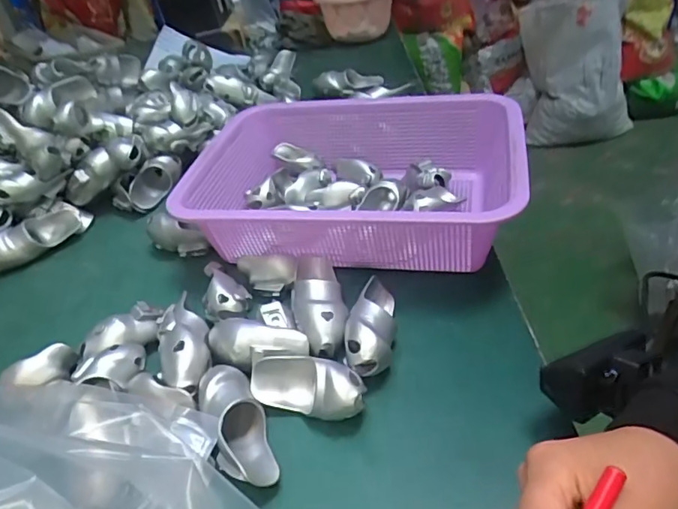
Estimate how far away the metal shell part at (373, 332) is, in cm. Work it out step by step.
Opposite edges: (375, 275), (364, 377)
Real size ~ 7.8 cm
Apparent size = sqrt((375 - 364)**2 + (377 - 275)**2) = 103 px
Focal length ~ 530 px
Depth = focal length * real size / apparent size = 530 * 7.8 / 103 = 40.1 cm
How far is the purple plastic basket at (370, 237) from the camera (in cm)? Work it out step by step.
Opposite edges: (170, 193), (531, 193)
Real size ~ 35.3 cm
Apparent size = 531 - 170 = 361 px
Depth = focal length * real size / apparent size = 530 * 35.3 / 361 = 51.8 cm
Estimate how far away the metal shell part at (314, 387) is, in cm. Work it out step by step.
Opposite edges: (251, 374), (362, 397)
Real size ~ 7.8 cm
Apparent size = sqrt((362 - 251)**2 + (397 - 374)**2) = 113 px
Depth = focal length * real size / apparent size = 530 * 7.8 / 113 = 36.6 cm
